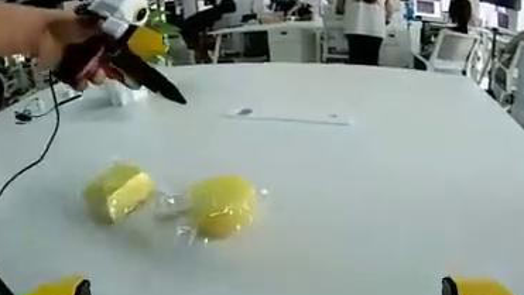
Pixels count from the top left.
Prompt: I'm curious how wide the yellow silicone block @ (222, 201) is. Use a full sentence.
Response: To grasp the yellow silicone block @ (222, 201), the gripper must open about 77 millimeters.

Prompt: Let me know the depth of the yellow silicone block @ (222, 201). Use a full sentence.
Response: The distance between the lens and the yellow silicone block @ (222, 201) is 336 millimeters.

